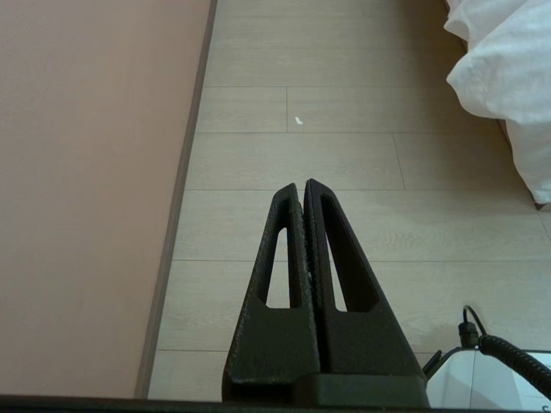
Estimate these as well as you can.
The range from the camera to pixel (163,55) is 81.2 centimetres.
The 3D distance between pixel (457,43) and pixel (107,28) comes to 117.2 centimetres.
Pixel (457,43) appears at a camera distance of 128.3 centimetres.
